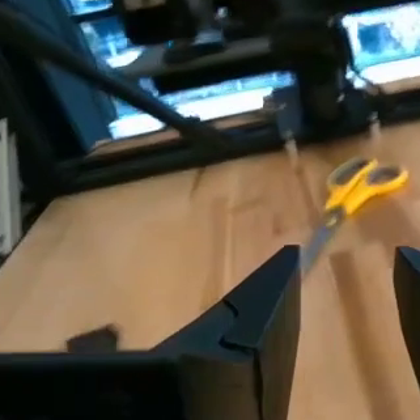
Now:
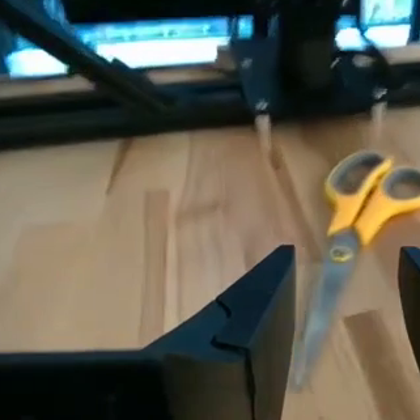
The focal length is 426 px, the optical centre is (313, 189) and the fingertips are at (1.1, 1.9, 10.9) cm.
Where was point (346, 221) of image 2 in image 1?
[337, 201]
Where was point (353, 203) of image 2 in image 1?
[344, 190]
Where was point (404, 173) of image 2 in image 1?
[383, 168]
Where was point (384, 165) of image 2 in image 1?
[369, 165]
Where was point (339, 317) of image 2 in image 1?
[326, 255]
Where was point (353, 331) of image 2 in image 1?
[335, 264]
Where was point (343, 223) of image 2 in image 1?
[335, 202]
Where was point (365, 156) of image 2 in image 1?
[359, 160]
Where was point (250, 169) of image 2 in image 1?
[281, 178]
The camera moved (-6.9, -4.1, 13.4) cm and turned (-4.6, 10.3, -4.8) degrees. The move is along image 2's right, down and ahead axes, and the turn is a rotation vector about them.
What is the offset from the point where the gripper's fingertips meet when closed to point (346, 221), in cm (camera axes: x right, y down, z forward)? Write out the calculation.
Match in image 1: (337, 201)
Lens distortion: small
Without the rotation = (337, 201) rotated by (4.6, -10.3, 4.8) degrees = (261, 165)
Parallax in x = 261 − 346 = -85 px
Pixels from centre = 261 − 313 = -52 px
Depth = (focal length × move right − pixels from centre × move ahead) / parallax = (426 × (-6.9) − (-52) × 13.4) / (-85) = (-2939.4 − (-696.8)) / (-85) = -2242.6 / (-85) = 26.4 cm
Right of the camera = (x − centre x) × depth / focal length = (346 − 313) × 26.4 / 426 = 2.0 cm
Down from the camera = (y − centre y) × depth / focal length = (221 − 189) × 26.4 / 426 = 2.0 cm
From the fingertips = (right, down, depth) − fingertips = (2.0, 2.0, 26.4) − (1.1, 1.9, 10.9) = (0.9, 0.1, 15.5) cm
Would closing now pinch that exact spot? no
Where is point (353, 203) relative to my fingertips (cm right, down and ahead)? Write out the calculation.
Match in image 1: (344, 190)
Lens distortion: small
Without the rotation = (344, 190) rotated by (4.6, -10.3, 4.8) degrees = (268, 155)
Parallax in x = 268 − 353 = -85 px
Pixels from centre = 268 − 313 = -45 px
Depth = (focal length × move right − pixels from centre × move ahead) / parallax = (426 × (-6.9) − (-45) × 13.4) / (-85) = (-2939.4 − (-603)) / (-85) = -2336.4 / (-85) = 27.5 cm
Right of the camera = (x − centre x) × depth / focal length = (353 − 313) × 27.5 / 426 = 2.6 cm
Down from the camera = (y − centre y) × depth / focal length = (203 − 189) × 27.5 / 426 = 0.9 cm
From the fingertips = (right, down, depth) − fingertips = (2.6, 0.9, 27.5) − (1.1, 1.9, 10.9) = (1.5, -1.0, 16.6) cm
Would closing now pinch that exact spot? no
